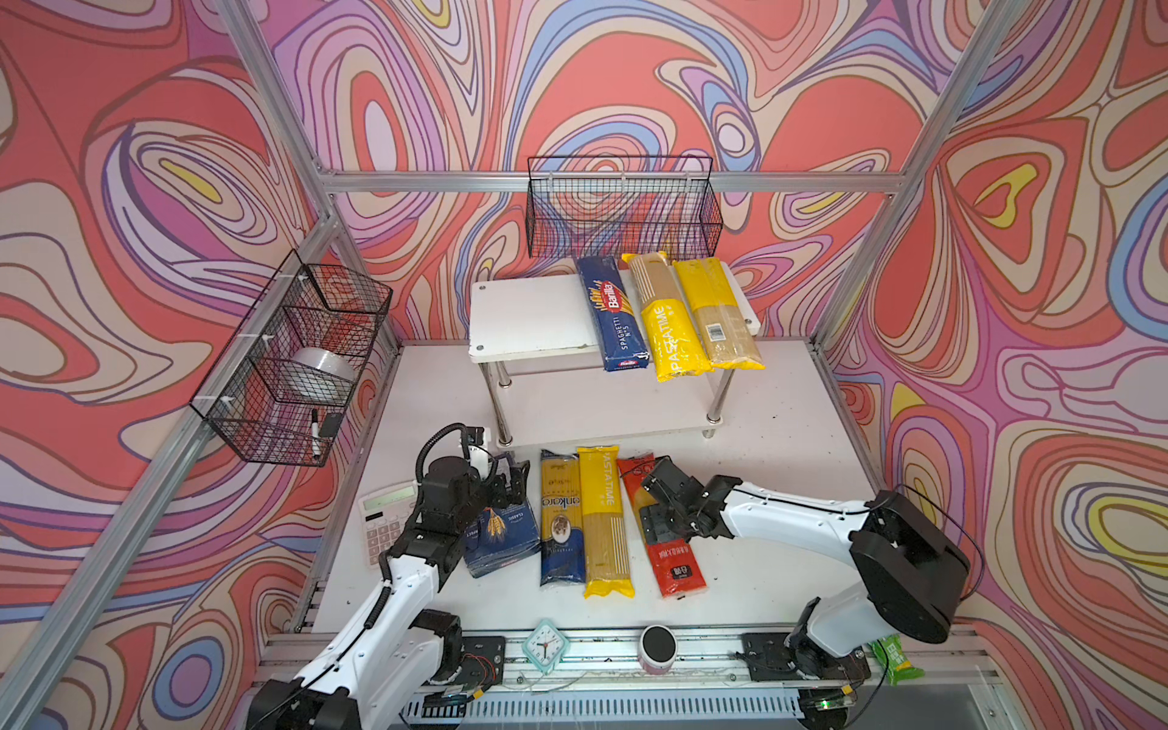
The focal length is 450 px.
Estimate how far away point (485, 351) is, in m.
0.737
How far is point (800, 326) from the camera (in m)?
1.271
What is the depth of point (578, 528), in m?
0.883
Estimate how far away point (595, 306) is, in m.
0.759
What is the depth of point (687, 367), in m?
0.684
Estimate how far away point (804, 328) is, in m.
1.277
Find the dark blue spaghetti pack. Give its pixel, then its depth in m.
(622, 339), 0.699 m
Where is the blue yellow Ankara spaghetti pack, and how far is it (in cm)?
(563, 535), 86.8 cm
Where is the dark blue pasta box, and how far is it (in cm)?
(496, 538), 81.8 cm
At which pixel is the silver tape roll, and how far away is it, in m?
(344, 368), 0.748 m
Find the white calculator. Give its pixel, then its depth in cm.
(384, 512), 88.9 cm
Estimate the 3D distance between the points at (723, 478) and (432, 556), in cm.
42.1
